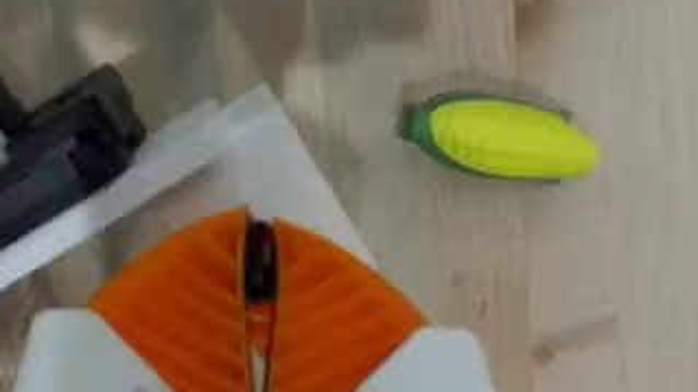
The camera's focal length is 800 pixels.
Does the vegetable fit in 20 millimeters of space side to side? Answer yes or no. no
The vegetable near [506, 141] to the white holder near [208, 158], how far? 211 millimeters
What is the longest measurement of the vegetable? 91 millimeters
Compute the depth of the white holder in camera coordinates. 185 millimeters
